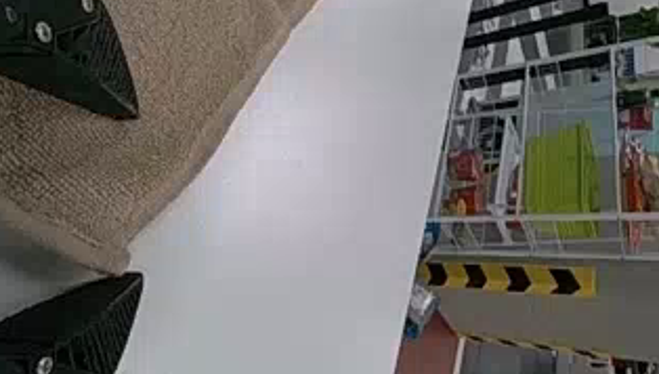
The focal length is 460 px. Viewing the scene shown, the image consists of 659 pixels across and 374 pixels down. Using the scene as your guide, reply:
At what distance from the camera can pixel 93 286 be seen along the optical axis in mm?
165

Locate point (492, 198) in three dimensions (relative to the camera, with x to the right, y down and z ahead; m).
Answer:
(0.702, 0.051, 2.015)

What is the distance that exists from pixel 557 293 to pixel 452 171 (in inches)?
30.95

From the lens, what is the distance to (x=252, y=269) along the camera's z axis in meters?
0.243

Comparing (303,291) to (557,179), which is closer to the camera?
(303,291)

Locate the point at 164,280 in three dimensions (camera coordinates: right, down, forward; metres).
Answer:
(-0.073, 0.041, 0.196)

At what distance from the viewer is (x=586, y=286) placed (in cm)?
194.1

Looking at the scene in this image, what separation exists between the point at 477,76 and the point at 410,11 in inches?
65.90

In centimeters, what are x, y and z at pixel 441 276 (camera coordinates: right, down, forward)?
(55.1, 44.2, 227.7)

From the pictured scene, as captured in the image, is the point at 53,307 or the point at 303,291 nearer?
the point at 53,307

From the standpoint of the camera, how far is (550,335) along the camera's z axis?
242.8 centimetres

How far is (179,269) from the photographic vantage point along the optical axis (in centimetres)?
20.3

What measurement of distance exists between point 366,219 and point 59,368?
0.244 meters

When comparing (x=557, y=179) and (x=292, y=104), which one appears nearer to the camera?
(x=292, y=104)

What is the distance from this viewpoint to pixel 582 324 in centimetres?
223.9

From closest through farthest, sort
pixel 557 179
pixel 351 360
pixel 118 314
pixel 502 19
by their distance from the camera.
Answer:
pixel 118 314 < pixel 351 360 < pixel 557 179 < pixel 502 19

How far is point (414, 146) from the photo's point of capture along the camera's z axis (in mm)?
433

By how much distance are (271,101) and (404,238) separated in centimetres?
19.3

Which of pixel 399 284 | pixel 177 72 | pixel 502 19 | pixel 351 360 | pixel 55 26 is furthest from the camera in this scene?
pixel 502 19

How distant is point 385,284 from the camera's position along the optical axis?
367 millimetres

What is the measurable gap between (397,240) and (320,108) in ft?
0.474

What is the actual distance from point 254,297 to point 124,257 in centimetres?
8.5

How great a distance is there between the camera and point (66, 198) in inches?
6.34
